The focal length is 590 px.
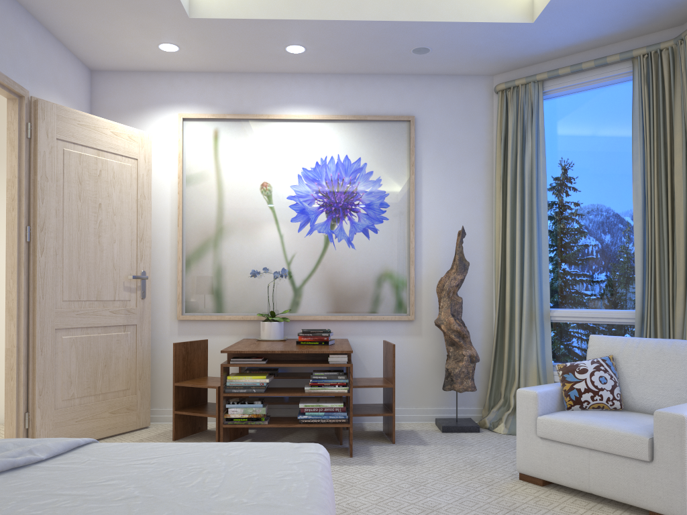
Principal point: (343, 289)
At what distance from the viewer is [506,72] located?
4.22 m

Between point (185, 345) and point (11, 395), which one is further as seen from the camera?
point (185, 345)

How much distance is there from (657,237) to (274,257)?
96.6 inches

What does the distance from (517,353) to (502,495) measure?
148 centimetres

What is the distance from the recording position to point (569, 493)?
2.73 meters

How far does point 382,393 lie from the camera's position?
4251 mm

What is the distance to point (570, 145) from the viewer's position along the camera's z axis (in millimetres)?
3993

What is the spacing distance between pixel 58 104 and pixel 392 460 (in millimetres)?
2972

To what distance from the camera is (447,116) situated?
4282 mm

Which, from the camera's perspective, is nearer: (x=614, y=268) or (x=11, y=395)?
(x=11, y=395)

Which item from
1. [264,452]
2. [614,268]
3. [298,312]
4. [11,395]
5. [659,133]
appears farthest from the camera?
[298,312]

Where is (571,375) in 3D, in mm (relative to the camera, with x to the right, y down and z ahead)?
(1130, 429, 2948)

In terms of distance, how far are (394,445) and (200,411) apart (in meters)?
1.22

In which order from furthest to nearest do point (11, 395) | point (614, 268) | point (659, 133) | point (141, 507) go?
point (614, 268)
point (659, 133)
point (11, 395)
point (141, 507)

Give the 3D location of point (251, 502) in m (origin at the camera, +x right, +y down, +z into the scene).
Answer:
(-0.17, 0.40, 1.13)

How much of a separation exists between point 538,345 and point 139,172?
115 inches

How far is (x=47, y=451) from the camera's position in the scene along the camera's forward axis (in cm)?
143

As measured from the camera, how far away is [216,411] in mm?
3573

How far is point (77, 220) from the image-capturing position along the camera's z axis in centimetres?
356

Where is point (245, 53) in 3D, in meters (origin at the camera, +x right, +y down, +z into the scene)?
(-0.65, -1.55, 3.92)

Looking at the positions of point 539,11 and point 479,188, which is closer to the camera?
point 539,11

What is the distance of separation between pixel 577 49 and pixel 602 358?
6.86 feet

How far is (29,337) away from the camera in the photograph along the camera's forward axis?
10.9ft
